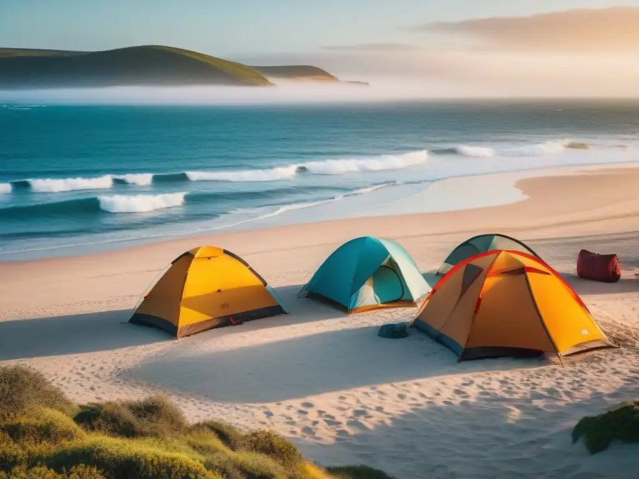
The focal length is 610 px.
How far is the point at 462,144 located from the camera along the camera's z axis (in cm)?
6325

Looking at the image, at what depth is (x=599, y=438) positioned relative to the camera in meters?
5.98

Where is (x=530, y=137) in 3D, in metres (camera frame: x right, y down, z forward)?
(25.03, -12.09, 72.50)

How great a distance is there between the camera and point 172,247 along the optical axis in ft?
64.1

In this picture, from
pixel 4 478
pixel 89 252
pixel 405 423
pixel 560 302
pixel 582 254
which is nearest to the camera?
pixel 4 478

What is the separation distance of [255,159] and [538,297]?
40.2m

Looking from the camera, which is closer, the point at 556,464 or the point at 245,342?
the point at 556,464

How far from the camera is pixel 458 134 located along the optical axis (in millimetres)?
77312

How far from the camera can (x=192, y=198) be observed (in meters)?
31.1

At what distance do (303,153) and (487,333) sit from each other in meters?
45.6

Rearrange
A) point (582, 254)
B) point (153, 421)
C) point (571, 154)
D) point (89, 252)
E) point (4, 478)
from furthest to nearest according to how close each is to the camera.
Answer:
point (571, 154)
point (89, 252)
point (582, 254)
point (153, 421)
point (4, 478)

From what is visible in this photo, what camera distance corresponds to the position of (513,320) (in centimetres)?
929

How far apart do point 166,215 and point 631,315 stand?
20168mm

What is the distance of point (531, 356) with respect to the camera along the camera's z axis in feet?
30.0

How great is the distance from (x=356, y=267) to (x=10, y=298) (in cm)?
819

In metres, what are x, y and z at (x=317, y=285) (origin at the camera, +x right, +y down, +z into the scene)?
(-0.04, 0.94, 12.58)

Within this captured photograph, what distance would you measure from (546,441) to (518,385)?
1.78m

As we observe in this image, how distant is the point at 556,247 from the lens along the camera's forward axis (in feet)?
55.3

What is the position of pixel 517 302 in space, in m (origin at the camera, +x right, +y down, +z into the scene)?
(3.01, 0.96, 9.33)

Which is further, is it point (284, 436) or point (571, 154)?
point (571, 154)

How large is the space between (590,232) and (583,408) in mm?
13196

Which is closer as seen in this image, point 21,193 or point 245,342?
point 245,342

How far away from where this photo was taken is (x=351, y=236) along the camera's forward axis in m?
20.2
